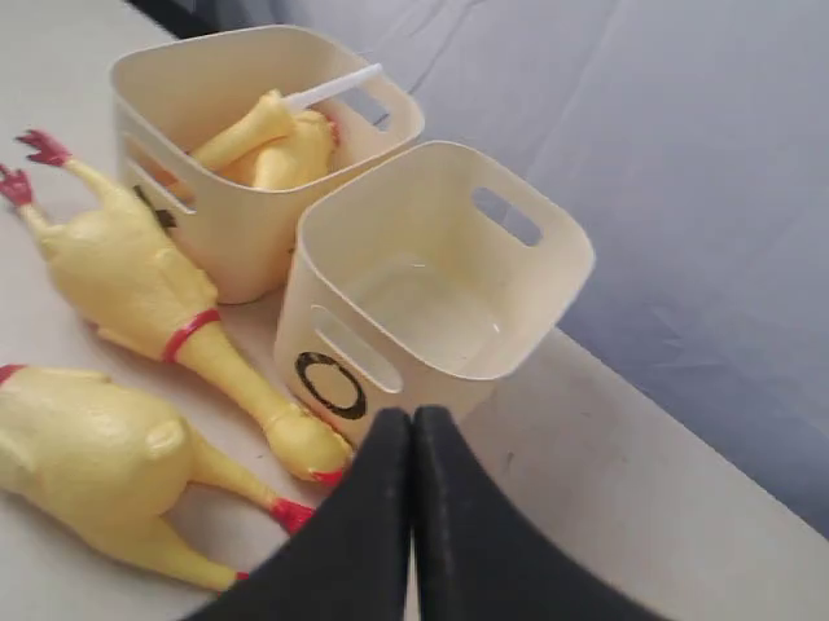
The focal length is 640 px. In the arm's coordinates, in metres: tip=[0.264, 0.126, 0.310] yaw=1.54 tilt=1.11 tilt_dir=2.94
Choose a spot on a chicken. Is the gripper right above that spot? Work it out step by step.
Chicken: pixel (99, 453)
Where the gripper would land: below the picture
Error right in the picture ~ -0.089 m
Error up in the picture ~ 0.115 m
Picture right, in the arm's axes = (cos(yaw), sin(yaw)) = (cos(1.54), sin(1.54)) = (0.031, 1.000)
Picture up, in the arm's axes = (-sin(yaw), cos(yaw)) = (-1.000, 0.031)
Move = error right * picture right + error up * picture up = -0.089 * (0.031, 1.000) + 0.115 * (-1.000, 0.031) = (-0.118, -0.085) m
New position = tip + move = (0.264, 0.126) + (-0.118, -0.085) = (0.146, 0.041) m
Length of the move = sqrt((-0.118)**2 + (-0.085)**2) = 0.145 m
Lined up (within 0.02 m)? 0.145 >= 0.02, so no
